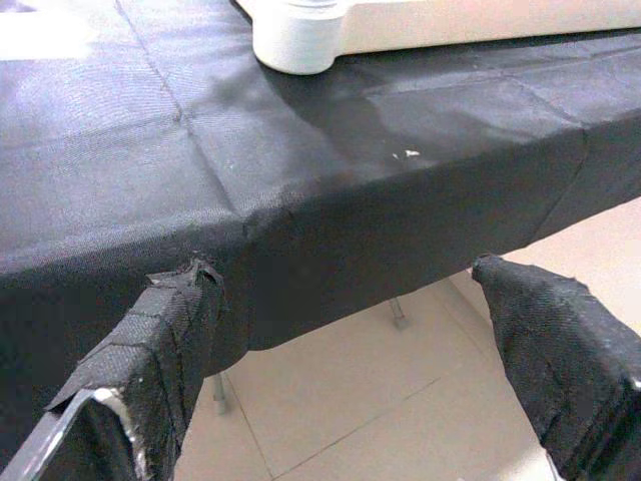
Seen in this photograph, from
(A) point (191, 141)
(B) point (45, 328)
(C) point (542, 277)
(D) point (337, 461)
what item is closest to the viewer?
(C) point (542, 277)

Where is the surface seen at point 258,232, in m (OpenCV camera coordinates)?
(-0.029, -0.003, 0.177)

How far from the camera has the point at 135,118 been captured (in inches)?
7.95

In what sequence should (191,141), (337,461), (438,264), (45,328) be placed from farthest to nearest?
1. (337,461)
2. (438,264)
3. (191,141)
4. (45,328)

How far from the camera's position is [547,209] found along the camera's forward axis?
0.312 m

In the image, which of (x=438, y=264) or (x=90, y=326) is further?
(x=438, y=264)

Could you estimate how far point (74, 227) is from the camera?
0.154 meters

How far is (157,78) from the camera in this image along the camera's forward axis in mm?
227

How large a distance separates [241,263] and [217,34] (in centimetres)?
17.4

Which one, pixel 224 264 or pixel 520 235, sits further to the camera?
pixel 520 235

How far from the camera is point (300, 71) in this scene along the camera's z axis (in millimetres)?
247

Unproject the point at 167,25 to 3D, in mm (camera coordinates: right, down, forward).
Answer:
(-104, -141, 265)

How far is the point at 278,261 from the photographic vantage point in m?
0.190

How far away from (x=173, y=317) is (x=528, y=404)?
7.1cm

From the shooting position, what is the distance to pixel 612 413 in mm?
62

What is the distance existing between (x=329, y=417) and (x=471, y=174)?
0.687 meters

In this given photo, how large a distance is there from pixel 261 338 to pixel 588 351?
175 millimetres

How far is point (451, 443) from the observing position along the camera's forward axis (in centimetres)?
81.0

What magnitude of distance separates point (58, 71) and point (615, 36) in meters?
0.508

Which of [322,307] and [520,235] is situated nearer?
[322,307]

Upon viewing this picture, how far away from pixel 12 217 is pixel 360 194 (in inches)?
5.65

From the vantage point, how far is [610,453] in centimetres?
6.5

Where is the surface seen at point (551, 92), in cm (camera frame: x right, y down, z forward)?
(17.0, -11.2, 30.8)
